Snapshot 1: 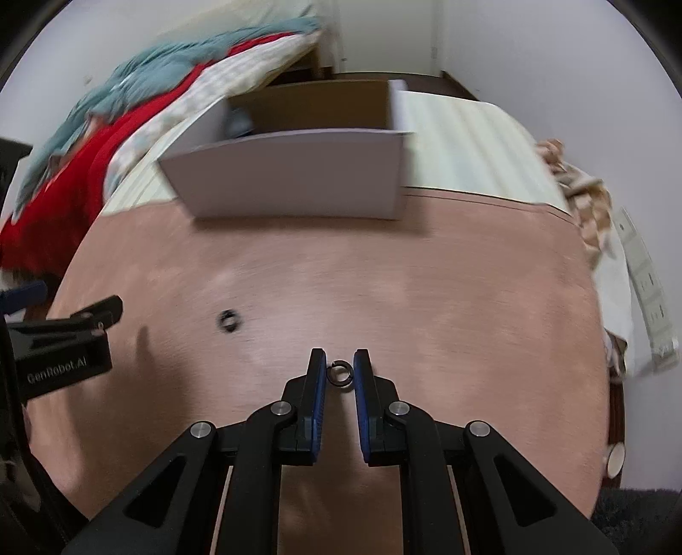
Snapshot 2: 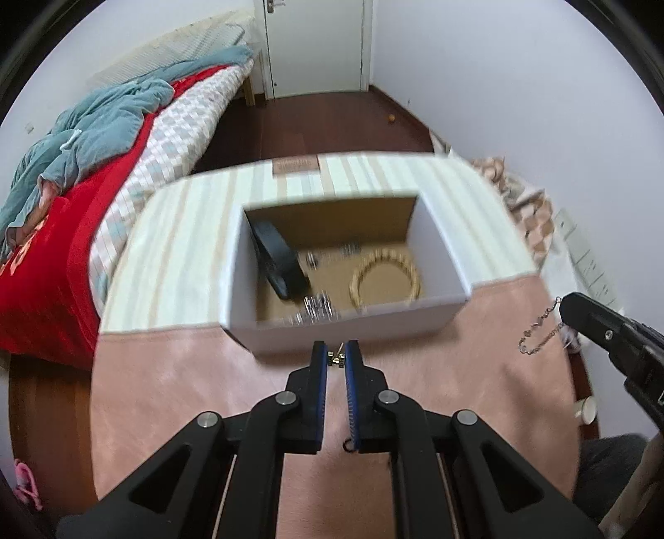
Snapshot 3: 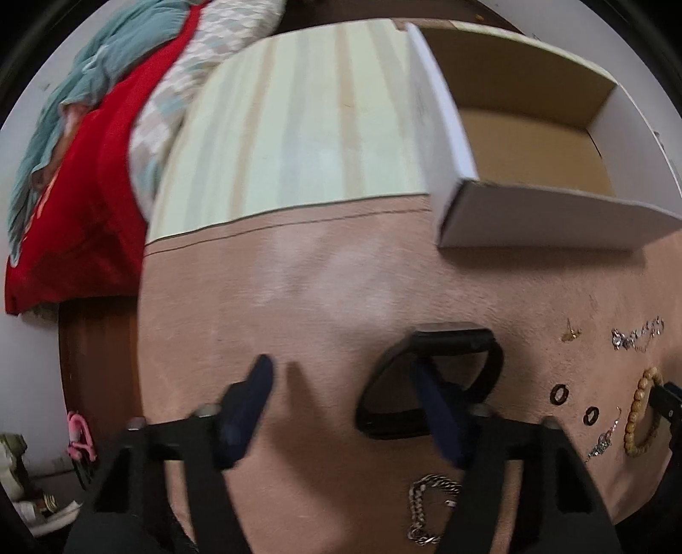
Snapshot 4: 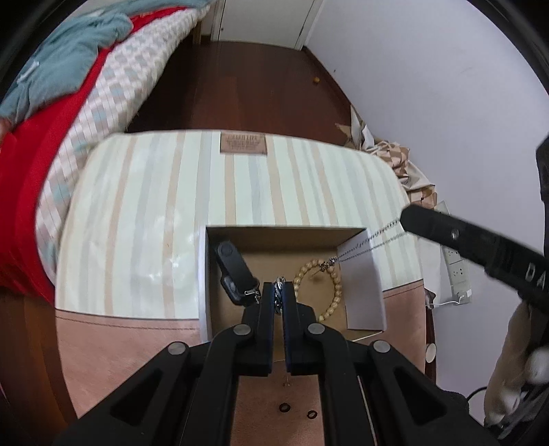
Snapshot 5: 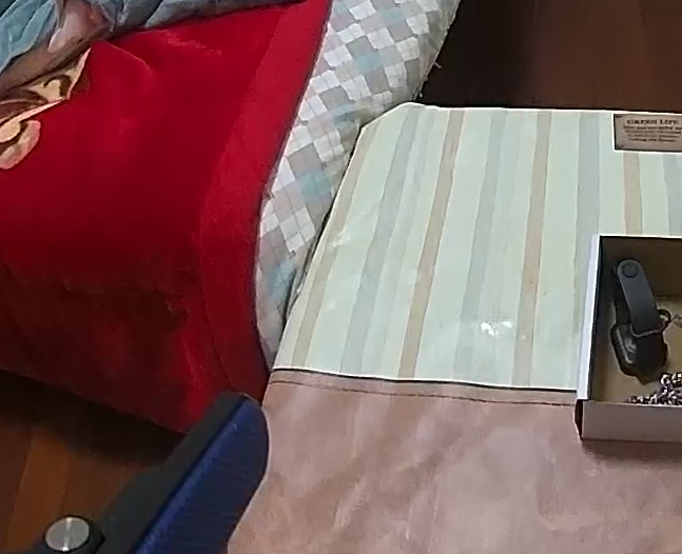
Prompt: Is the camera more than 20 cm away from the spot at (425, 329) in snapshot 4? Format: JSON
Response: {"answer": true}

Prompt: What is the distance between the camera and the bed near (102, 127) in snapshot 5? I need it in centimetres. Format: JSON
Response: {"answer_cm": 65.2}

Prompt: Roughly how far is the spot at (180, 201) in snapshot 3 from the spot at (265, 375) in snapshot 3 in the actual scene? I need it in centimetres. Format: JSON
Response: {"answer_cm": 16.9}

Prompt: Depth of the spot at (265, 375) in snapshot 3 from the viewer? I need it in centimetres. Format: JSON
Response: {"answer_cm": 10.5}

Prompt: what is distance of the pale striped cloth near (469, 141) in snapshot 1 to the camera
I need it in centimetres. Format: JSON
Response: {"answer_cm": 23.9}

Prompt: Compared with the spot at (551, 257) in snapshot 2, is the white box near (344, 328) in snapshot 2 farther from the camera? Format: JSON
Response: {"answer": false}

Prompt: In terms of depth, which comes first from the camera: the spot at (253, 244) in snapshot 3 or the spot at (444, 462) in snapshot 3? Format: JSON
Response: {"answer": "spot at (444, 462) in snapshot 3"}

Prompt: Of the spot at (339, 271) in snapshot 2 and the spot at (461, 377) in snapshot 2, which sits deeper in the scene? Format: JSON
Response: {"answer": "spot at (339, 271) in snapshot 2"}

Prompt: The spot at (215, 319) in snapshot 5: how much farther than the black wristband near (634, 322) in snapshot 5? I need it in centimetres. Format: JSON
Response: {"answer_cm": 18.2}

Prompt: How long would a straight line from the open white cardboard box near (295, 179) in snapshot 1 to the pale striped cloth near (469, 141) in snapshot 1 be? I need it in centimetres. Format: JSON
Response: {"answer_cm": 21.8}

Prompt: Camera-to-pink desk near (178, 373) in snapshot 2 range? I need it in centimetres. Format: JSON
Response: {"answer_cm": 20.7}

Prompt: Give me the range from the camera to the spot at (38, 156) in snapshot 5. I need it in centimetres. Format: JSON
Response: {"answer_cm": 67.1}

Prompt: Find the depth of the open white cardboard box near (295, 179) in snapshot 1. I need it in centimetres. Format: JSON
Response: {"answer_cm": 16.2}

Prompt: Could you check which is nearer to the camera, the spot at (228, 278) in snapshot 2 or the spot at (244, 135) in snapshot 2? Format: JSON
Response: {"answer": "spot at (228, 278) in snapshot 2"}

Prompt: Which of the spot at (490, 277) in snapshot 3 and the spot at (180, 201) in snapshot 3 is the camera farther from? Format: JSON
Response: {"answer": "spot at (180, 201) in snapshot 3"}

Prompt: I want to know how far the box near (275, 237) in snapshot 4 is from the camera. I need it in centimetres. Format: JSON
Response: {"answer_cm": 22.3}

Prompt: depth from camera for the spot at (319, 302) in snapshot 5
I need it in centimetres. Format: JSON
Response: {"answer_cm": 52.7}

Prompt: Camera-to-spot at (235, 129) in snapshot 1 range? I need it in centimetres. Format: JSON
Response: {"answer_cm": 19.4}

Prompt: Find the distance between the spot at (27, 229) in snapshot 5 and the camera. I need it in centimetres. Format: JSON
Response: {"answer_cm": 62.8}

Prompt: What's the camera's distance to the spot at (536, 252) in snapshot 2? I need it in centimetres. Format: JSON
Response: {"answer_cm": 56.2}

